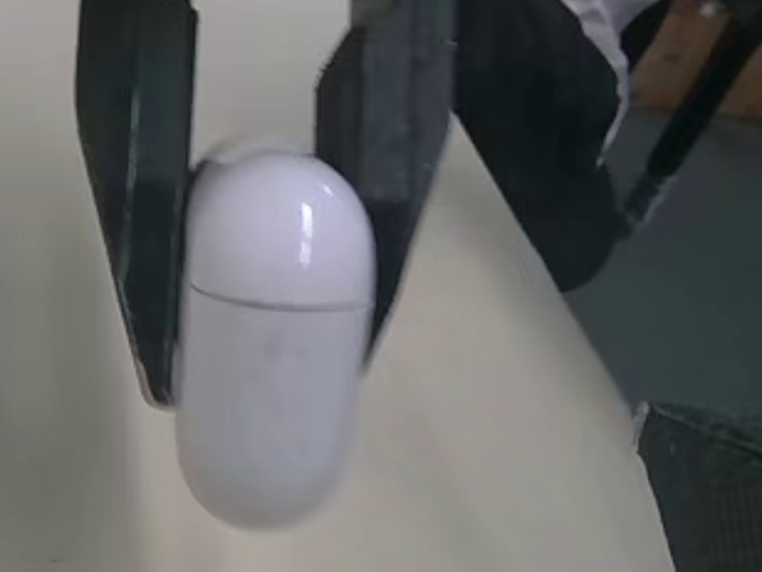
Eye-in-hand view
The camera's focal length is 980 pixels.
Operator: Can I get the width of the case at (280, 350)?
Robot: Just about 1.9 centimetres.
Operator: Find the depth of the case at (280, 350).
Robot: I'd estimate 9.4 centimetres.
